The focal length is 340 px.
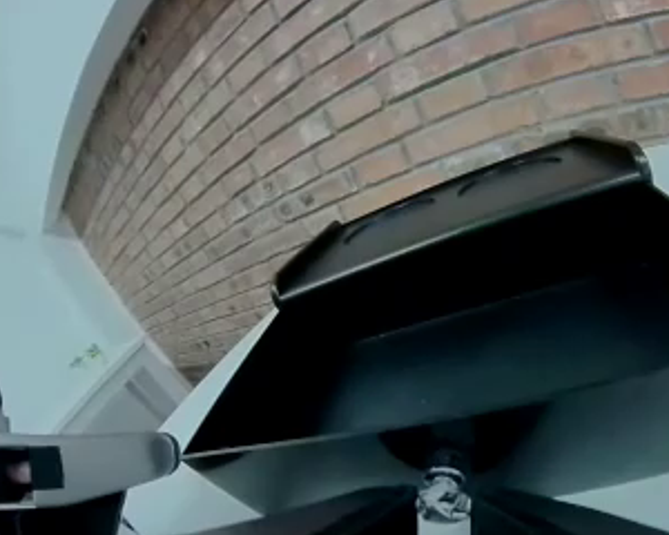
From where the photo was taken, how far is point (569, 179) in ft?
0.518

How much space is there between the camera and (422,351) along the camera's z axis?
198 mm

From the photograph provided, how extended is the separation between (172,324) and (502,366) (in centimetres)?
158.4

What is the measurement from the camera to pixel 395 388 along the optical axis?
181mm

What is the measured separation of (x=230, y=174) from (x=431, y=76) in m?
0.528

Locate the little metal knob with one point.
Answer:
(444, 489)

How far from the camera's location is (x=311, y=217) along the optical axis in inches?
30.45

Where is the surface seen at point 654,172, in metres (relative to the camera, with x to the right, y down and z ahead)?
(0.339, -0.127, 0.263)

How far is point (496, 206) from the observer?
6.96 inches

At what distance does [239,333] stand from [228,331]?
6.4 cm

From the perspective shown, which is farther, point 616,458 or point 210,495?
point 210,495

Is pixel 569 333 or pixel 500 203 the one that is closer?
pixel 569 333

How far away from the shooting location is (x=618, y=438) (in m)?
0.078

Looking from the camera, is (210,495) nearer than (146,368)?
Yes

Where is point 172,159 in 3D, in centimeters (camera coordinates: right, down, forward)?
(-44.7, -29.5, 94.5)

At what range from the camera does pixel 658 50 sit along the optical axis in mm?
285

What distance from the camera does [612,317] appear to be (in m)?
0.128

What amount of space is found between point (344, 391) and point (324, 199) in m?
0.568
